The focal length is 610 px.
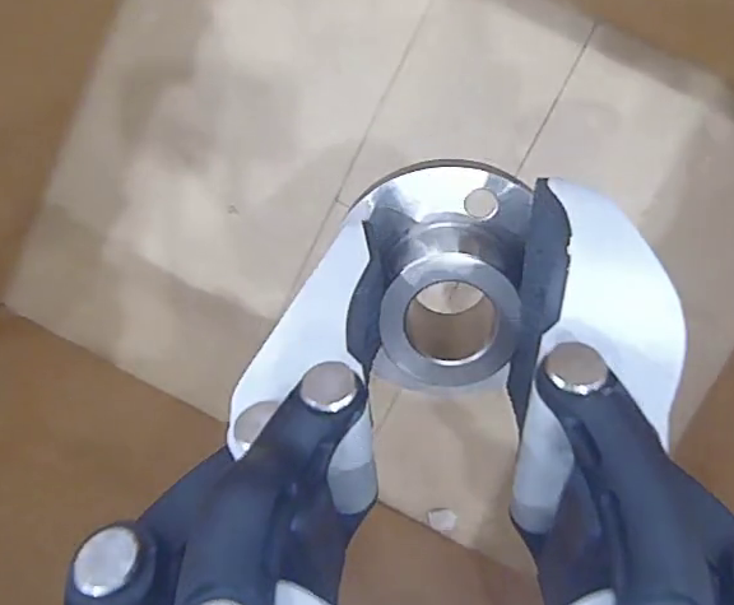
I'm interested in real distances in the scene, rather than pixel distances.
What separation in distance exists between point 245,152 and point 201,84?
0.107 feet

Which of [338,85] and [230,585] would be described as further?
[338,85]

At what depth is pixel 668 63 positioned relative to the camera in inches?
8.43

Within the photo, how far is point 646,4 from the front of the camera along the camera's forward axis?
0.181 meters

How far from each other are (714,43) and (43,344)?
0.942 feet

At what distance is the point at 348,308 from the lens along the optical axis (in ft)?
0.352

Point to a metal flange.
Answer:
(446, 322)

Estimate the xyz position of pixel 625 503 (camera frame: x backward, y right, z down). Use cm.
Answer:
(-7.1, 3.0, 2.4)

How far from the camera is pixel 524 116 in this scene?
0.756ft

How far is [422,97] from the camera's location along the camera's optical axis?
0.777 ft

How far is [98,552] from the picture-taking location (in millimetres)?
77

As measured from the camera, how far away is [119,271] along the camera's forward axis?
27.8cm

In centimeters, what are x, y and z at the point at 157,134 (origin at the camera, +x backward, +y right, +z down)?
(-26.2, -8.8, -7.0)

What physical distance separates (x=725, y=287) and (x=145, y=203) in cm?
24.2

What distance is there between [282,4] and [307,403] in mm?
203

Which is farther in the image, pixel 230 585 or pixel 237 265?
pixel 237 265

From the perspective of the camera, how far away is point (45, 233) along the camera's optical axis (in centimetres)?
28.1

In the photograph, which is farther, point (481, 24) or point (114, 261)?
point (114, 261)
